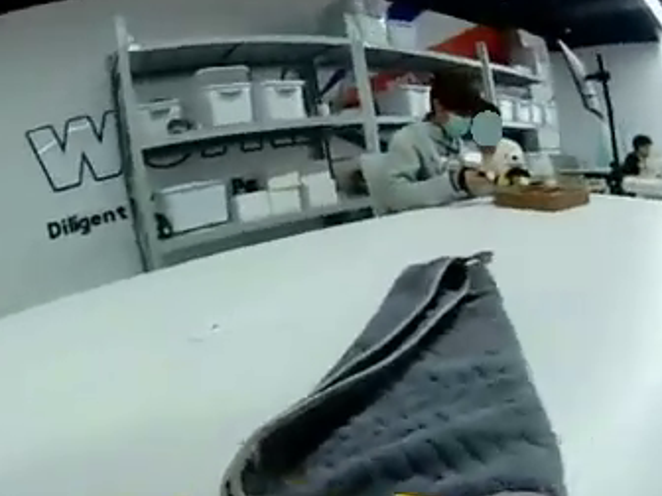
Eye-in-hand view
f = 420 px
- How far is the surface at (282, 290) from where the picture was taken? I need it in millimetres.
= 685
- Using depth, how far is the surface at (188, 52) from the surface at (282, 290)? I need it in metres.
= 2.046
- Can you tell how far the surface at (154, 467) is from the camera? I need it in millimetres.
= 254
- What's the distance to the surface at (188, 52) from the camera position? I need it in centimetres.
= 215.1
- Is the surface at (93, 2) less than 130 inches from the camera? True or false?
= True.
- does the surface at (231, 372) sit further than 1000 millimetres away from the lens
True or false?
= False.
